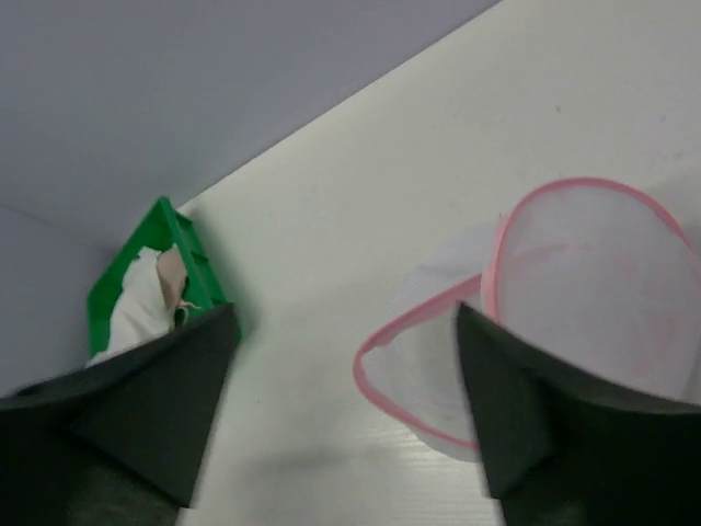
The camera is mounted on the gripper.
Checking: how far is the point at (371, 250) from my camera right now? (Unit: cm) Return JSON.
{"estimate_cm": 47.4}
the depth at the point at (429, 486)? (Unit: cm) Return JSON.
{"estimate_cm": 33.7}
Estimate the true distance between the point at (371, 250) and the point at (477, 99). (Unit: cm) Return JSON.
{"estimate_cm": 20.0}
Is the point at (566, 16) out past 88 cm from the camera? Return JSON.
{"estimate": false}
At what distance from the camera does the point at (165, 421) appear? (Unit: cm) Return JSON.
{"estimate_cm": 9.4}
